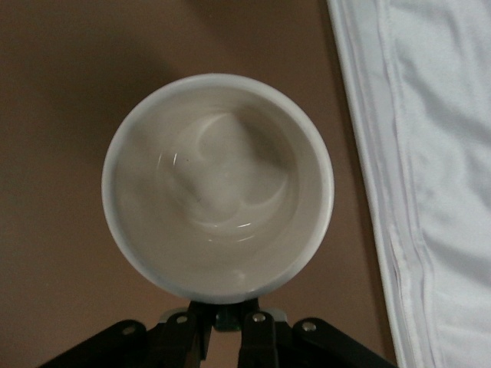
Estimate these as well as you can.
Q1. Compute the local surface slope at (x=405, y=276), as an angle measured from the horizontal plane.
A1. roughly 3°

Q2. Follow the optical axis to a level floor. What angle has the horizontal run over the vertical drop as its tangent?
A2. roughly 8°

